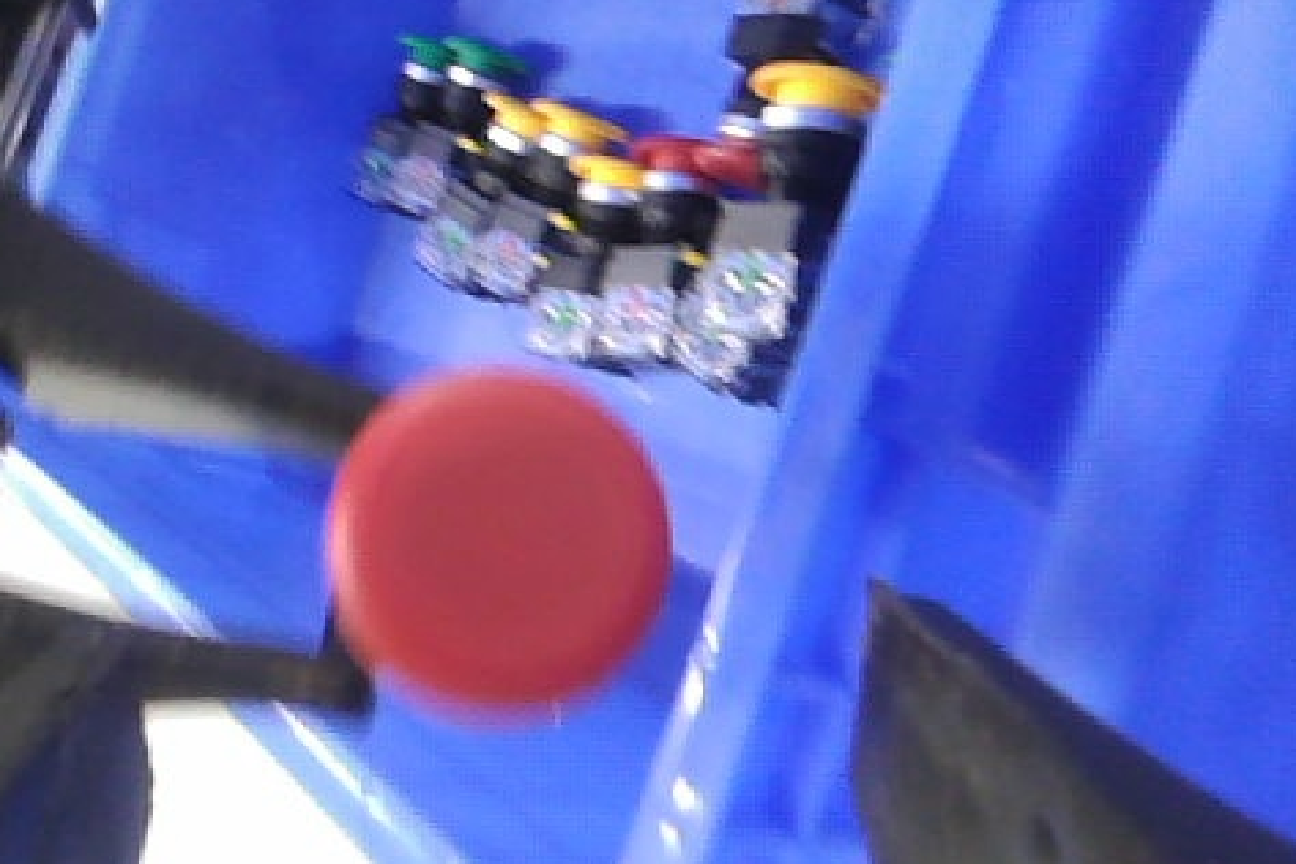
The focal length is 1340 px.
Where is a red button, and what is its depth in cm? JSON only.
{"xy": [496, 509], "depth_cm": 13.6}
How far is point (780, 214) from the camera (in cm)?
34.6
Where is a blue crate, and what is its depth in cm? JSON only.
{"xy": [1067, 225], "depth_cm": 20.9}
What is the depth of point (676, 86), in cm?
46.0
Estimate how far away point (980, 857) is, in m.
0.093
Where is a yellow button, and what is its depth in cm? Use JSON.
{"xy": [788, 80], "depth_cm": 35.4}
